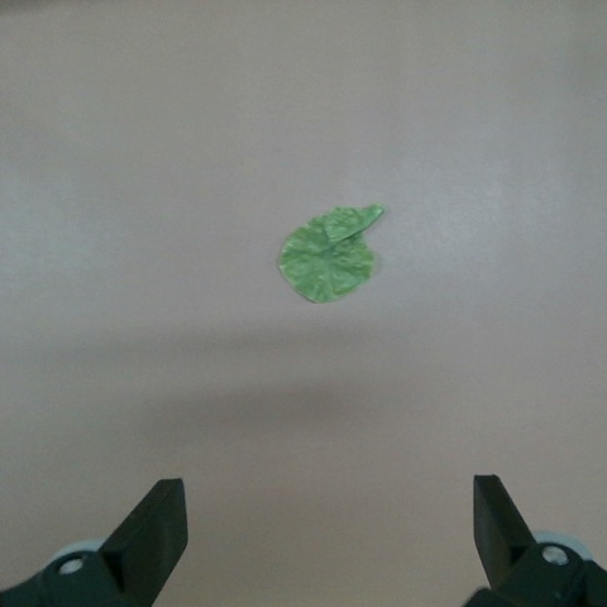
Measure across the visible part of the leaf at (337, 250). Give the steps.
True size ≈ 10.1 cm
Edges: (320, 215), (356, 288)
Size in pixels = √((356 − 320)² + (288 − 215)²) = 81 px
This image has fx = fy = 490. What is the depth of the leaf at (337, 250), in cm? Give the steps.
Distance from the camera = focal length × true size / size in pixels = 490 × 10.1 / 81 = 61.1 cm
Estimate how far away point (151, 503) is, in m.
0.132
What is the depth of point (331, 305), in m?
0.621
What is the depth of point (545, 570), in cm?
9.9
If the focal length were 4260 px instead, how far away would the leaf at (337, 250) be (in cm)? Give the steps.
Distance from the camera = focal length × true size / size in pixels = 4260 × 10.1 / 81 = 531.2 cm
